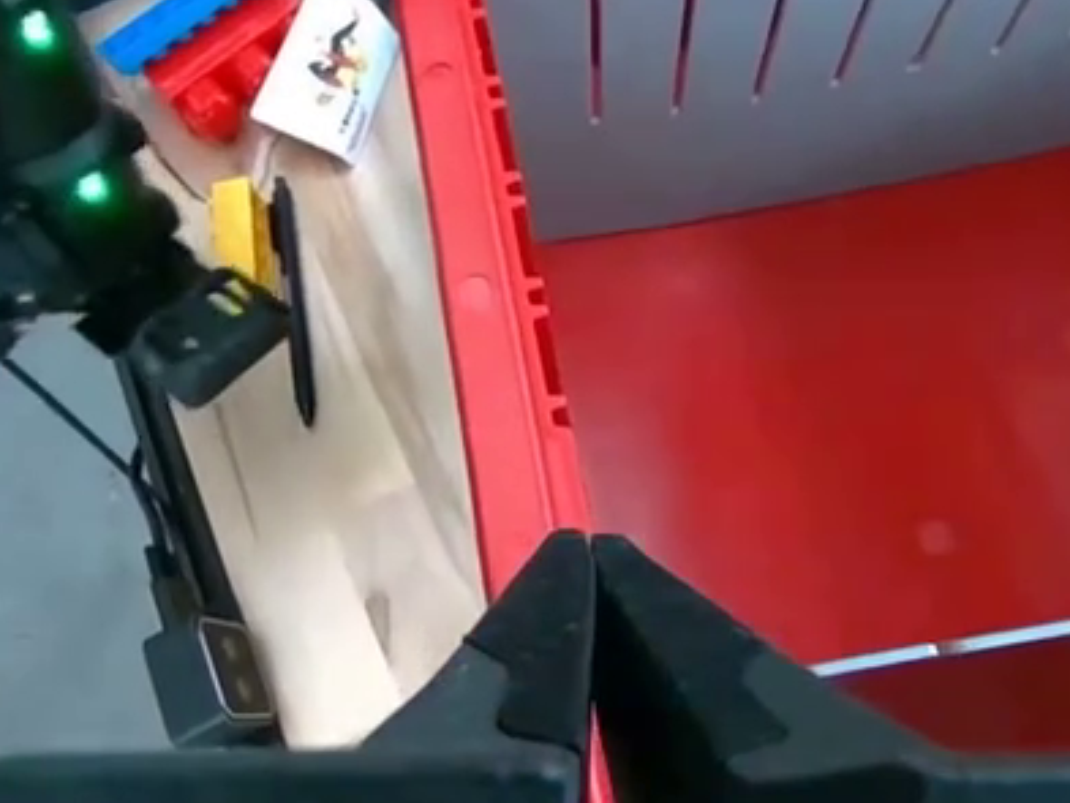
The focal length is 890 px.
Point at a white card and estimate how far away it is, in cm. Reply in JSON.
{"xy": [325, 61], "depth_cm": 44.2}
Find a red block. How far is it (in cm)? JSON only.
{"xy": [208, 47], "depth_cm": 44.5}
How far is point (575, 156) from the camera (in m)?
0.314
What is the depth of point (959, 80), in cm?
31.1
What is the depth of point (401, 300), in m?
0.446
